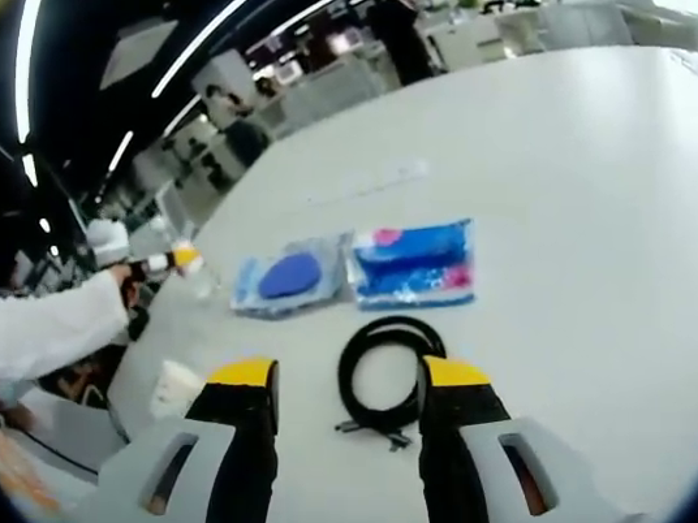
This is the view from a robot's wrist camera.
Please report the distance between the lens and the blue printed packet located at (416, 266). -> Around 27.7 centimeters.
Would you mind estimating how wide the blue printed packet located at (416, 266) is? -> Around 13.5 centimeters across.
